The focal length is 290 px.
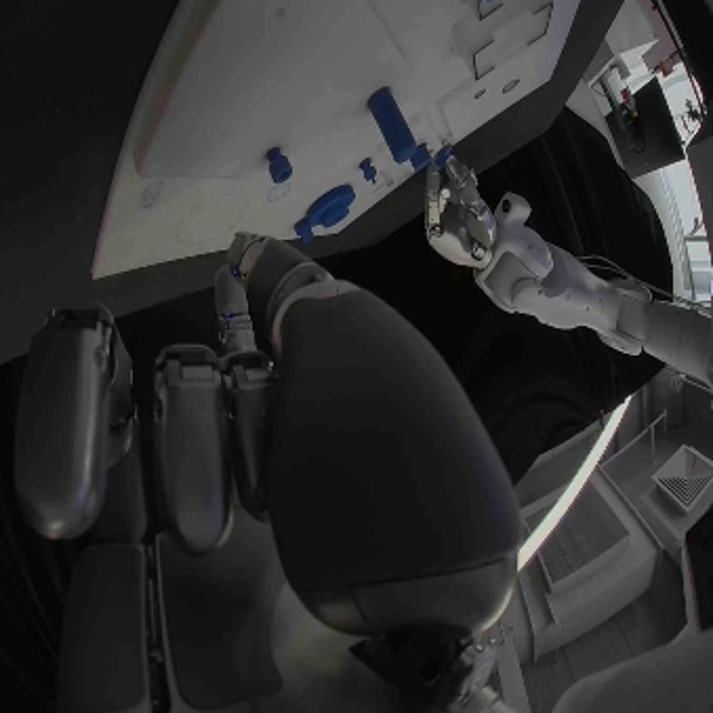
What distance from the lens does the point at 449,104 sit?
216 mm

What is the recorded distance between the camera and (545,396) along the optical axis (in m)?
1.11

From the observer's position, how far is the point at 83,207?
95 millimetres

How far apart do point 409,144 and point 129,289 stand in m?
0.26

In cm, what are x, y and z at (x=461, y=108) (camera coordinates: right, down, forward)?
(11.7, -19.8, 23.8)

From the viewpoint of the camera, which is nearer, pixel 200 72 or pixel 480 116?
pixel 200 72

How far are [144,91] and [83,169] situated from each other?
48mm

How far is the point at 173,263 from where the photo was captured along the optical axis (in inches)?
8.72

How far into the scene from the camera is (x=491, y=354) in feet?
3.53

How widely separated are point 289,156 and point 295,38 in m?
0.08

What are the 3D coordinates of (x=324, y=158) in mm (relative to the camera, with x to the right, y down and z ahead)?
(-19, -114, 182)

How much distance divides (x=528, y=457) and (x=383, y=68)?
135.8 cm

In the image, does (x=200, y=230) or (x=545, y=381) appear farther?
(x=545, y=381)

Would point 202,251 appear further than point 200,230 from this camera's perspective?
Yes

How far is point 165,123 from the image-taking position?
0.08 meters

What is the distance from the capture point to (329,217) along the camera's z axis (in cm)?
30.4

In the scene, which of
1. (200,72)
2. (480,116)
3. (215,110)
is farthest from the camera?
(480,116)

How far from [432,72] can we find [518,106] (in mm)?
277

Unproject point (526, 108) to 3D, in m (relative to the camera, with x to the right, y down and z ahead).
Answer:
(0.293, -0.307, 0.349)

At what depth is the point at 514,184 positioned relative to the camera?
3.743 ft

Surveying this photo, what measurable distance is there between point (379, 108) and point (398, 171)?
8.18 inches

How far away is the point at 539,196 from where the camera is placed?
46.05 inches

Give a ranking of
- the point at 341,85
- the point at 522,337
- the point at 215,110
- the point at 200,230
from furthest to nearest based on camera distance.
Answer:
the point at 522,337, the point at 200,230, the point at 341,85, the point at 215,110
